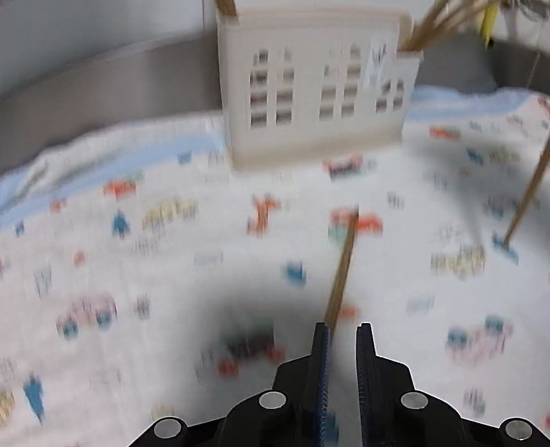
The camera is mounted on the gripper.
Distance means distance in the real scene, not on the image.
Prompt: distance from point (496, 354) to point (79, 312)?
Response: 11.4in

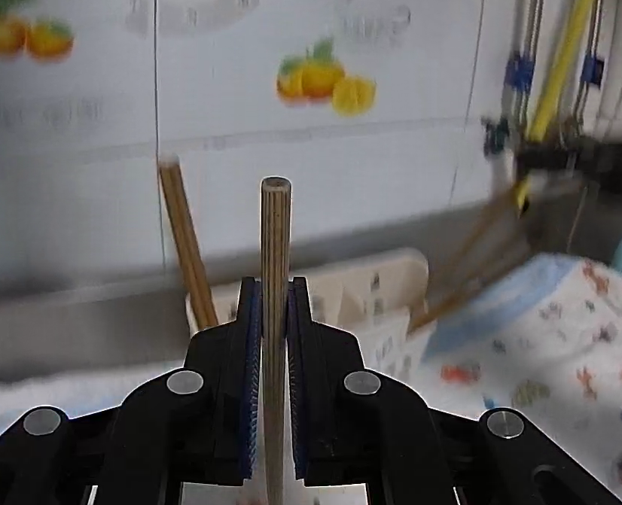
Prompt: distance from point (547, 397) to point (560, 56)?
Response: 15.2in

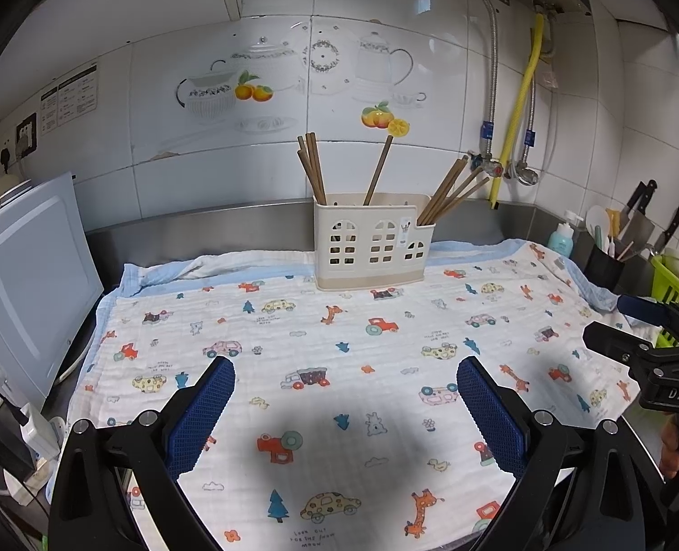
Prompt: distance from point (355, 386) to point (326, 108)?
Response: 17.4in

